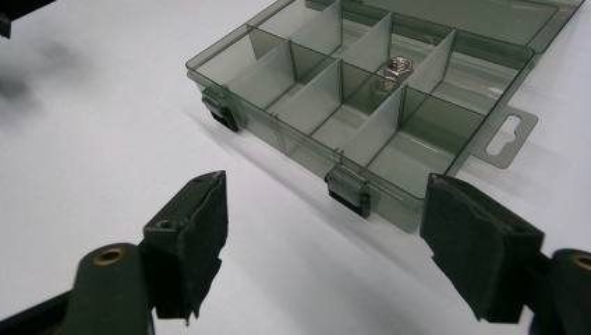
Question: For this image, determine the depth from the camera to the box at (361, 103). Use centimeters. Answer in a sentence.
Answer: The estimated depth of the box at (361, 103) from the camera is 22 cm.

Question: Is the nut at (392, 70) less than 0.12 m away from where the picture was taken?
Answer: No.

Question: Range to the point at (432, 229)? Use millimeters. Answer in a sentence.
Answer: The distance from the camera to the point at (432, 229) is 92 mm.

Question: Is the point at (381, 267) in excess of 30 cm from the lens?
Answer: No.

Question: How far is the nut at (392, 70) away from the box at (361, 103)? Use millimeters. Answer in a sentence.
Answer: The vector from the nut at (392, 70) to the box at (361, 103) has a length of 46 mm.

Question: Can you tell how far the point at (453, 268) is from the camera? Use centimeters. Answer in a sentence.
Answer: The point at (453, 268) lies at roughly 8 cm from the camera.

